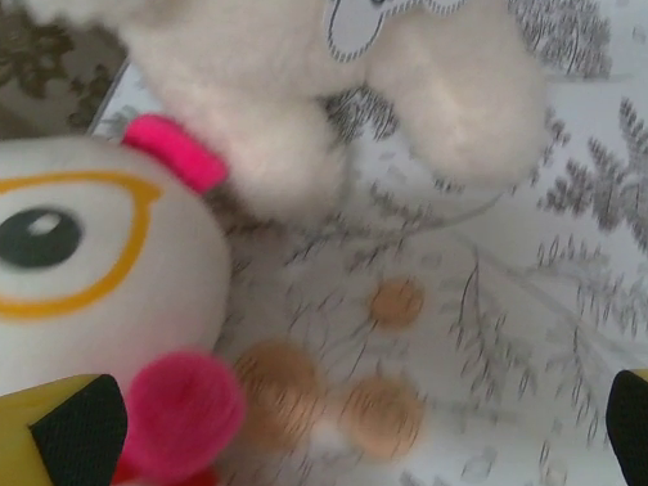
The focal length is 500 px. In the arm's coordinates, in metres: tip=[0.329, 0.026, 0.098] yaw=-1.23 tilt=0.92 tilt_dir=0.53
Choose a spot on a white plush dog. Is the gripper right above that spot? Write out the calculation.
White plush dog: pixel (325, 71)
Spot straight below the gripper: (422, 419)
Gap right in the picture ≈ -0.015 m
Gap up in the picture ≈ 0.098 m
Picture right, in the arm's axes = (cos(yaw), sin(yaw)) = (cos(-1.23), sin(-1.23)) = (0.334, -0.942)
Picture up, in the arm's axes = (-sin(yaw), cos(yaw)) = (0.942, 0.334)
Move = gap right × picture right + gap up × picture up = -0.015 × (0.334, -0.942) + 0.098 × (0.942, 0.334) = (0.087, 0.047) m
New position = tip + move = (0.329, 0.026) + (0.087, 0.047) = (0.416, 0.073) m
Length of the move = √(0.087² + 0.047²) = 0.099 m
Lined up (within 0.02 m)? 0.099 ≥ 0.02, so no
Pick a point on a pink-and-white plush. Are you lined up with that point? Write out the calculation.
Pink-and-white plush: pixel (55, 277)
Spot straight below the gripper: (422, 419)
Gap right in the picture ≈ -0.084 m
Gap up in the picture ≈ 0.032 m
Picture right, in the arm's axes = (cos(yaw), sin(yaw)) = (cos(-1.23), sin(-1.23)) = (0.334, -0.942)
Picture up, in the arm's axes = (-sin(yaw), cos(yaw)) = (0.942, 0.334)
Move = gap right × picture right + gap up × picture up = -0.084 × (0.334, -0.942) + 0.032 × (0.942, 0.334) = (0.002, 0.090) m
New position = tip + move = (0.329, 0.026) + (0.002, 0.090) = (0.331, 0.116) m
Length of the move = √(0.002² + 0.090²) = 0.090 m
Lined up (within 0.02 m)? 0.090 ≥ 0.02, so no
